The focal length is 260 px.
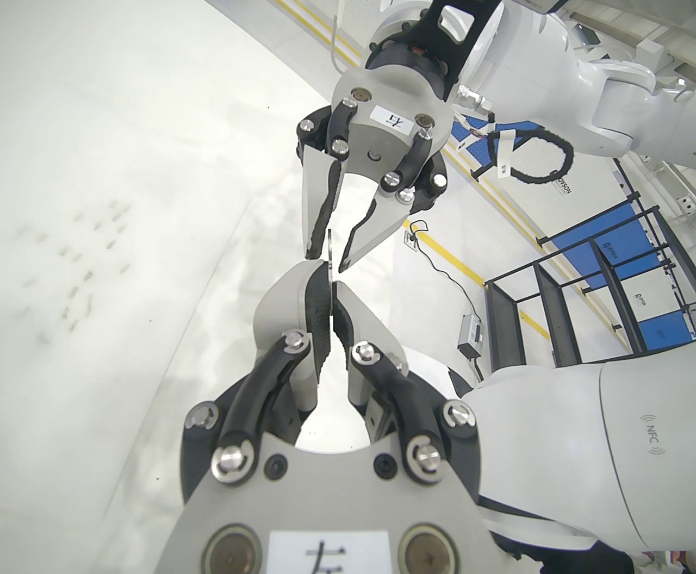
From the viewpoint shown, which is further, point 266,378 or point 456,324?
point 456,324

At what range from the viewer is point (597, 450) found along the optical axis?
25.8cm

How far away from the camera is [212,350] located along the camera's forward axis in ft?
0.706

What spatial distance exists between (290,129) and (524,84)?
0.301m

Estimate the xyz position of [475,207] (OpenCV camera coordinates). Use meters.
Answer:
(1.504, -0.886, 2.829)

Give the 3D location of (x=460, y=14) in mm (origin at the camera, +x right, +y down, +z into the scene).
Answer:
(72, -163, 141)

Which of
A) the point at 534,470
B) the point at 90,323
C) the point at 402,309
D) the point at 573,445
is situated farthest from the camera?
the point at 402,309

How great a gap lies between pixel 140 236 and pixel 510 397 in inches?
19.28

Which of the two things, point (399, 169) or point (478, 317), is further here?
point (478, 317)

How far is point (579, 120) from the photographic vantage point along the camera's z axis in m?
0.237

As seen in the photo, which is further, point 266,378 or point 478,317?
point 478,317

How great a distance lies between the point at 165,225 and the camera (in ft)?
0.744

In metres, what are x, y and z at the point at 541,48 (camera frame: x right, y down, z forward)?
(0.164, -0.195, 0.189)

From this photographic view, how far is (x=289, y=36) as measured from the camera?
209.7 centimetres

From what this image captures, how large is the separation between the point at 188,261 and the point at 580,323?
4.376 metres

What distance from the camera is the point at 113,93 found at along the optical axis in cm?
23.8

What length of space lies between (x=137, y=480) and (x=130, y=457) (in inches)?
0.61

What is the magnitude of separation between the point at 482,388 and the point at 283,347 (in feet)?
1.475

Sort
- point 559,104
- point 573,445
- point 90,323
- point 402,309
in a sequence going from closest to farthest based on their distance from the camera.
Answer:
point 90,323
point 559,104
point 573,445
point 402,309

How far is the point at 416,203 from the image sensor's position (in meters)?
0.153

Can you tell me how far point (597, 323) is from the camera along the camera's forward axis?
141.53 inches

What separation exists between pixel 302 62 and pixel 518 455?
2738mm

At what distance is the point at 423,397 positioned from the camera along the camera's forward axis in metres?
0.076
